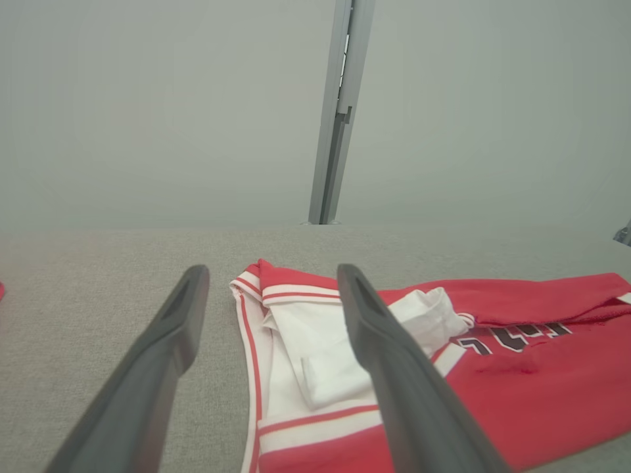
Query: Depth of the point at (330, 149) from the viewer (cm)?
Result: 72.2 centimeters.
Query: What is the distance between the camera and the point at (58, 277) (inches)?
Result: 10.9 inches.
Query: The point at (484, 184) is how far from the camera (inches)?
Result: 33.6 inches.
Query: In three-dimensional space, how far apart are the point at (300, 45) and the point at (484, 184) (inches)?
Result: 22.0 inches.
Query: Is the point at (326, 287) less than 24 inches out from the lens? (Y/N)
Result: Y.
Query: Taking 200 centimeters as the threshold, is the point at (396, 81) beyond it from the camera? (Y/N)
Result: N.
